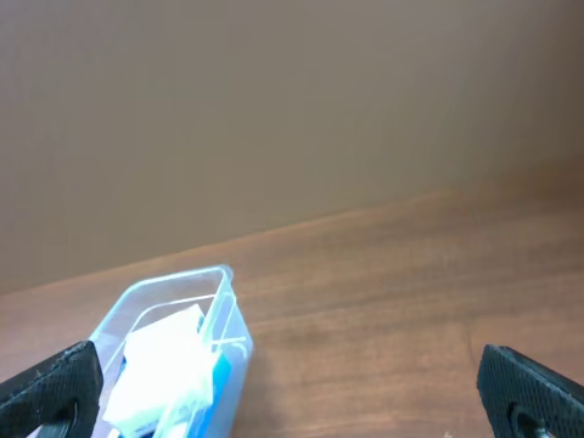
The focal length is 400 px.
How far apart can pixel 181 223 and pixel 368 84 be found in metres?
0.371

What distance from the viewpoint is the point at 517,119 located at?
0.527 meters

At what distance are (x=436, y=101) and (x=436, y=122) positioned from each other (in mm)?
29

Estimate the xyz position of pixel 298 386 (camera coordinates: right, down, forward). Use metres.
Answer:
(0.007, 0.160, 0.376)

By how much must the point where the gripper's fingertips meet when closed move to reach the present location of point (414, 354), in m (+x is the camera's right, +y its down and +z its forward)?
(0.112, 0.091, 0.269)

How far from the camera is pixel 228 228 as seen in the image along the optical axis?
66.4 centimetres

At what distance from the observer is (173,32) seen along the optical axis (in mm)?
511

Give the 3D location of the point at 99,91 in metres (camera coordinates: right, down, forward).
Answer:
(-0.274, -0.181, 0.562)

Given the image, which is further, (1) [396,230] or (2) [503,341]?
(1) [396,230]

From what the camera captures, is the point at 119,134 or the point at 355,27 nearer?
the point at 355,27

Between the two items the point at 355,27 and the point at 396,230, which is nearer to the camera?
the point at 355,27

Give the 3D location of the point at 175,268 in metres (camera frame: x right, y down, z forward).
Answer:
(-0.192, 0.082, 0.659)

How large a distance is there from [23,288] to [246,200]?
51.1cm

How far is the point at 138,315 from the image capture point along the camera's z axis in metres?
0.433

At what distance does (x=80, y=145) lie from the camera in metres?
0.609

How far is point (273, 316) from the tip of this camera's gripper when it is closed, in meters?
0.391

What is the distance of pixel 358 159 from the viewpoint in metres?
0.579

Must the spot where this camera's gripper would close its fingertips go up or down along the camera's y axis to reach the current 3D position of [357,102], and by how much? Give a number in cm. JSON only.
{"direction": "up", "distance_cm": 19.3}

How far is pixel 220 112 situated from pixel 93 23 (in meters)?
0.196

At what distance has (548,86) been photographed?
0.500 metres

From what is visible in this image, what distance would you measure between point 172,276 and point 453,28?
1.456 ft

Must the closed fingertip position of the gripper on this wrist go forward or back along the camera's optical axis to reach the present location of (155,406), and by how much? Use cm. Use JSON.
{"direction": "forward", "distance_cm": 22.6}

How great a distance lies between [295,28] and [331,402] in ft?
1.401

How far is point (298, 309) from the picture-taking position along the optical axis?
1.550ft

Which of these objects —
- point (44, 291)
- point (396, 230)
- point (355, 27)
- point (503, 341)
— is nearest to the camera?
point (503, 341)

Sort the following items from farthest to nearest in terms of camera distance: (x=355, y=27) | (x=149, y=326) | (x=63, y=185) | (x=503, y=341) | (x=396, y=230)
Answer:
(x=63, y=185), (x=396, y=230), (x=355, y=27), (x=149, y=326), (x=503, y=341)

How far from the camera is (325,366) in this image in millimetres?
386
